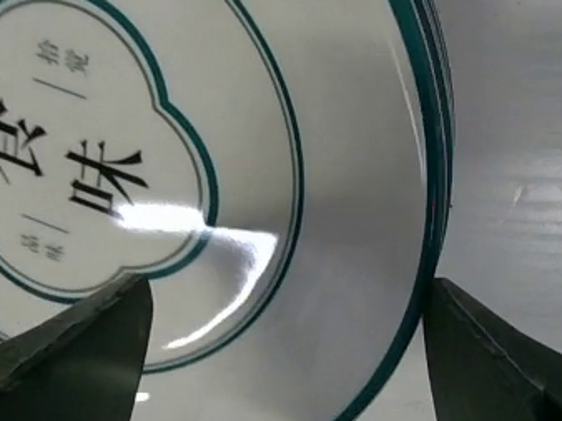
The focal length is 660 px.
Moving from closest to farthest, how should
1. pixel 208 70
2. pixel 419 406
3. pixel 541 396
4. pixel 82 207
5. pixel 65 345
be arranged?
pixel 541 396, pixel 65 345, pixel 208 70, pixel 82 207, pixel 419 406

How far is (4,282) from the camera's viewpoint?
0.645 ft

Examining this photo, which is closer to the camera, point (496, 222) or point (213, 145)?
point (213, 145)

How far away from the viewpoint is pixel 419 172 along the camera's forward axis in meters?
0.15

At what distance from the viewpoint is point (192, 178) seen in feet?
0.55

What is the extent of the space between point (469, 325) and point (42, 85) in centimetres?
12.1

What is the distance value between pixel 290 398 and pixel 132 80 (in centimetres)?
9.5

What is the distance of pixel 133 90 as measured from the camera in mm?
161

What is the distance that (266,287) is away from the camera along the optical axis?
0.17 metres

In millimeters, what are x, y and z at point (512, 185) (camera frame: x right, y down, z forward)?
(64, -7, 179)

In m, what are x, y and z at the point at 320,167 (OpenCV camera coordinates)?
(0.009, -0.010, 0.157)

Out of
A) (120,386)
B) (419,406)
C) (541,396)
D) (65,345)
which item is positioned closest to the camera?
(541,396)

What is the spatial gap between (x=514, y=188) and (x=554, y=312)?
42mm

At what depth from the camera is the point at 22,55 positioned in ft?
0.54

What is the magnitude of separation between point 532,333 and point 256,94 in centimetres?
11.4

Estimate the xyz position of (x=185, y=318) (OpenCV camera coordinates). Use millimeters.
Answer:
(-27, 30, 184)

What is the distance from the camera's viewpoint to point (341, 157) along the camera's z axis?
0.505 feet

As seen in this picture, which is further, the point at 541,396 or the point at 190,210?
the point at 190,210

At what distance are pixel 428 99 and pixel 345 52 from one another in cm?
2.1

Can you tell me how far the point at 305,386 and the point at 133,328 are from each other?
0.06m

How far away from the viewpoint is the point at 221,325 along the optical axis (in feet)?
0.60

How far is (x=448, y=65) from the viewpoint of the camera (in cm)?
16.8
